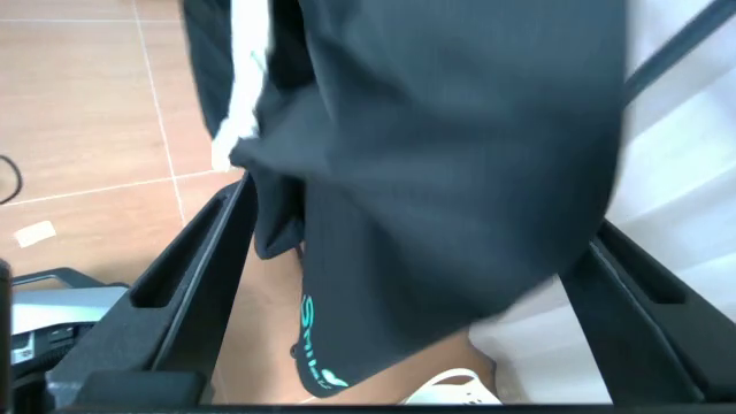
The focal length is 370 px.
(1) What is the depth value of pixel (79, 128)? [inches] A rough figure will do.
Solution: Roughly 48 in.
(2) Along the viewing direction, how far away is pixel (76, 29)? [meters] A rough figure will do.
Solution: Roughly 1.40 m.
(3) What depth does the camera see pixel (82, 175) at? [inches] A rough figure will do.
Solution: I'd say 46 in.
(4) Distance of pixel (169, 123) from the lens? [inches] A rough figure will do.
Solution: Looks like 53 in.
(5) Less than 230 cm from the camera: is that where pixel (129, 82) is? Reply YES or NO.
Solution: YES.
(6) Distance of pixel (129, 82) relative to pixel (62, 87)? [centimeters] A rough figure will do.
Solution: About 20 cm apart.
